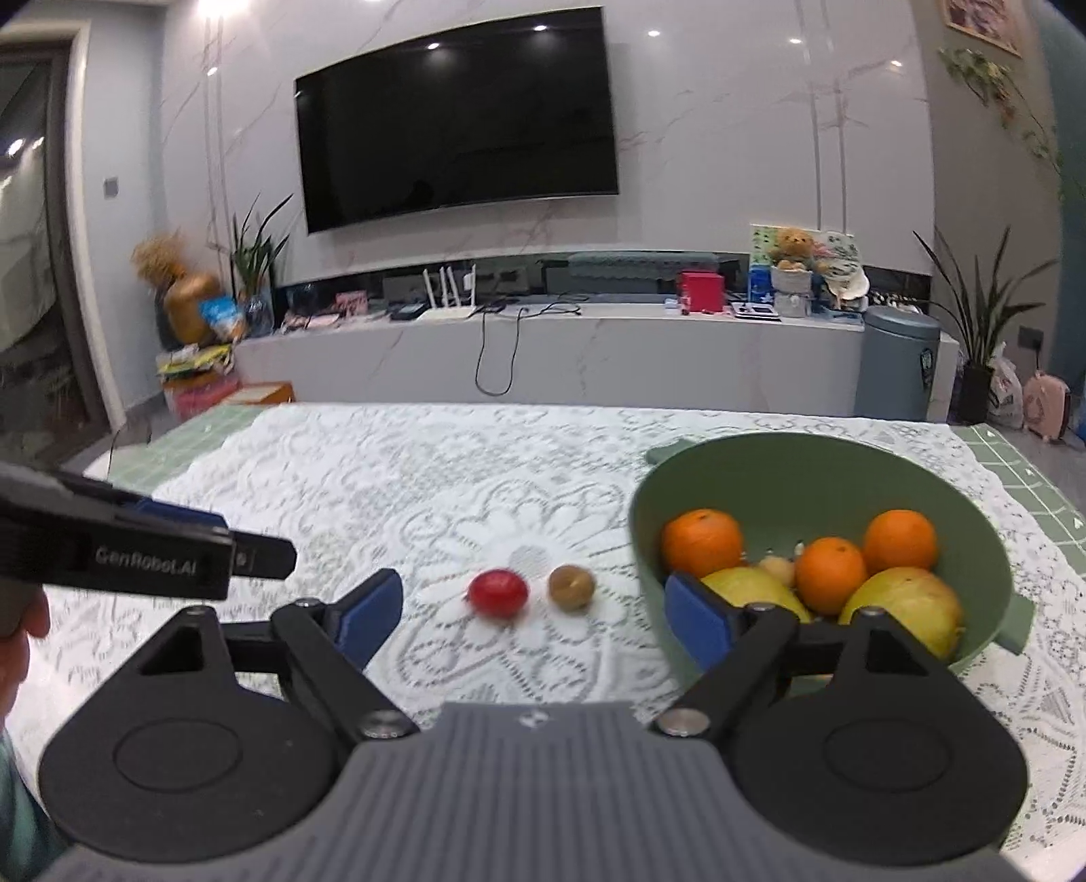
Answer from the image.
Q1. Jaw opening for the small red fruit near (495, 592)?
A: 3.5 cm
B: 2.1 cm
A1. A

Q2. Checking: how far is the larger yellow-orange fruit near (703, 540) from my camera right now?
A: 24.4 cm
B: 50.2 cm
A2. A

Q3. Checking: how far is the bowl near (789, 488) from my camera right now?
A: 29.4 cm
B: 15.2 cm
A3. A

